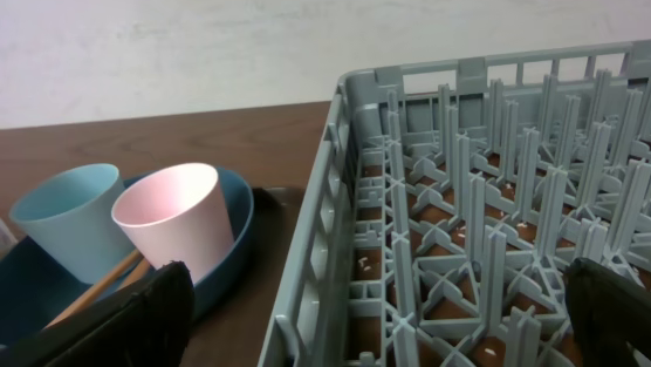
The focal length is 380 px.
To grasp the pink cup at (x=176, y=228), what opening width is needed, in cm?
7.1 cm.
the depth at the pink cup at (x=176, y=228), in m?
0.260 m.
